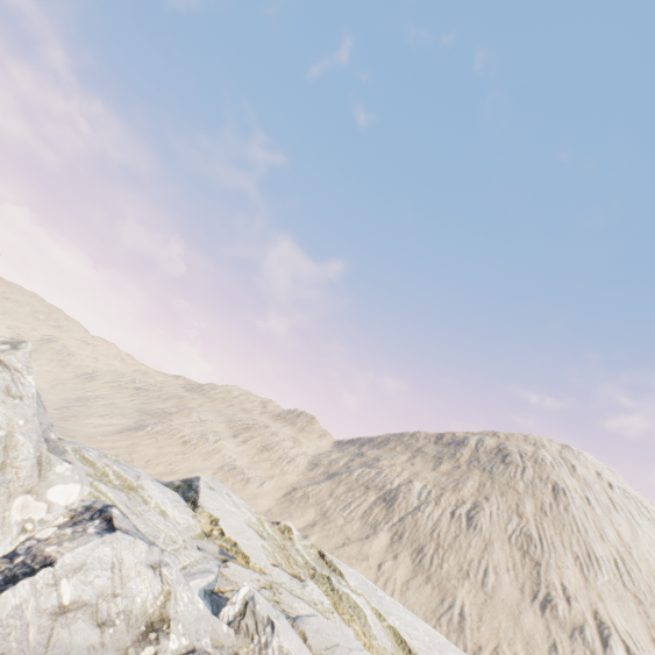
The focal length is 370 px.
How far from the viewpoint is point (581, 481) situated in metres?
74.9

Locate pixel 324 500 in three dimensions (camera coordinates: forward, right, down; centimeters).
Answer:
(6552, -68, 3142)

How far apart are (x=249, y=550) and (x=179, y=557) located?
13.5 ft

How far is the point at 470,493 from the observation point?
67.7 metres

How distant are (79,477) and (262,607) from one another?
6471 millimetres

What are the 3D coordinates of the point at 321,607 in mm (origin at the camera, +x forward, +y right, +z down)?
(16087, -270, 12561)

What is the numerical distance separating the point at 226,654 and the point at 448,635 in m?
42.6

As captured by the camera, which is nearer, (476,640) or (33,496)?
(33,496)

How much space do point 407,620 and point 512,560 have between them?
44.1 metres

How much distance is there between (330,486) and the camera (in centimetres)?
7093

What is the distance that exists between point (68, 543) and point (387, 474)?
242 ft

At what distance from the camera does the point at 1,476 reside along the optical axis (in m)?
7.61

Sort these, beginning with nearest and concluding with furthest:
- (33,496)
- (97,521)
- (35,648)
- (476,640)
(35,648), (33,496), (97,521), (476,640)

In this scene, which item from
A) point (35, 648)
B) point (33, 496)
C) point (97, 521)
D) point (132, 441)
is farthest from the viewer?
point (132, 441)

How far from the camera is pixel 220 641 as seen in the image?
9.43 meters

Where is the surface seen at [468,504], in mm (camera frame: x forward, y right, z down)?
(64235, 24498, 31211)

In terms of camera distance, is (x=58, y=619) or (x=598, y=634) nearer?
(x=58, y=619)

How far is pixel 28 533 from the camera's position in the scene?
24.3 feet

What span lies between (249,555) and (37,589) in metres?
11.1

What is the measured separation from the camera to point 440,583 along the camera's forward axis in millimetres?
46960

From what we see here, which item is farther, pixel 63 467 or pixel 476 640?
pixel 476 640

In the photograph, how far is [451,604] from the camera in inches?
1715

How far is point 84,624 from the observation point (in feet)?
24.0
